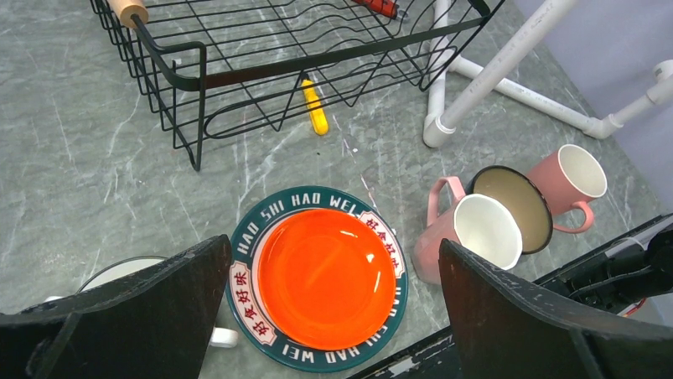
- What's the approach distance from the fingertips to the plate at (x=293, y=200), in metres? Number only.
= 0.183
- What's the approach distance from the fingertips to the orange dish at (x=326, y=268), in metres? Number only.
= 0.117
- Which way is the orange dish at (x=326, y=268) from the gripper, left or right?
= left
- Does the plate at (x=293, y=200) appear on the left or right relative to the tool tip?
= left
